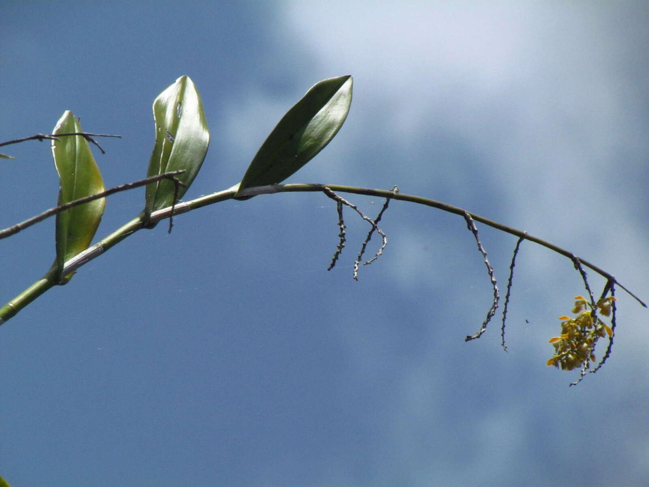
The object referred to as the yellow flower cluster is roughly 0.056 meters long.
